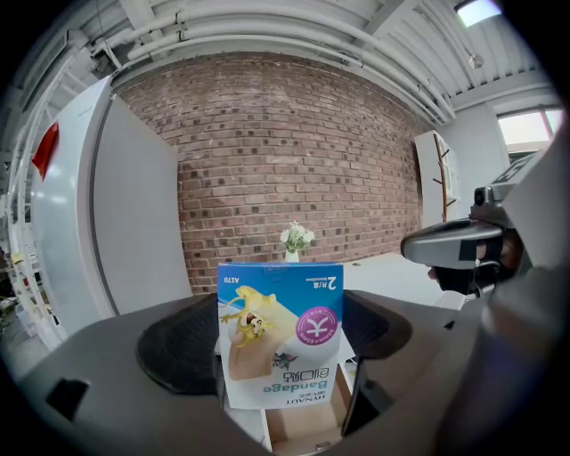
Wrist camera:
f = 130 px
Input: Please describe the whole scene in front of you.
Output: A blue-and-white bandage box is upside down between my dark gripper jaws, with an open cardboard container below it. Behind it are a white surface with white flowers in a vase and a brick wall. White pipes run along the ceiling, and a tall pale panel or cabinet stands on the left.
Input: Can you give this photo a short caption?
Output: A robot gripper holds an upside-down bandage box in a room with a brick wall.
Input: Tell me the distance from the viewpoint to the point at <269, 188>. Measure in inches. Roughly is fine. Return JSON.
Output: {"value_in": 31}
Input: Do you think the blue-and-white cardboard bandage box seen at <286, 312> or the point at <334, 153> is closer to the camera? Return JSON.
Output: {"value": "blue-and-white cardboard bandage box seen at <286, 312>"}
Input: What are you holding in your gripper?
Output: A bandage box
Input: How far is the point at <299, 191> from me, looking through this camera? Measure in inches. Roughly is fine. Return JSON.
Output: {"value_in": 32}
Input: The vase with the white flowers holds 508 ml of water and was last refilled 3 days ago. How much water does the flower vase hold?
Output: 508 ml
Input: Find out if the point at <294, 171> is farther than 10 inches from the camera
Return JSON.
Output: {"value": true}
